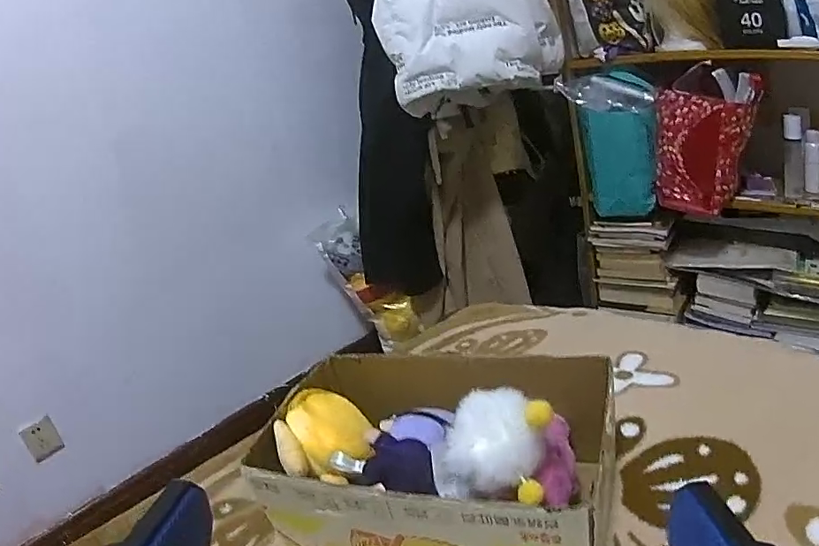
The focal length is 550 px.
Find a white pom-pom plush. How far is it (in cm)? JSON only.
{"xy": [493, 450], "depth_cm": 30.0}
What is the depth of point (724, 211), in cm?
108.0
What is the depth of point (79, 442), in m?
1.05
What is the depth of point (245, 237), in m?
1.29
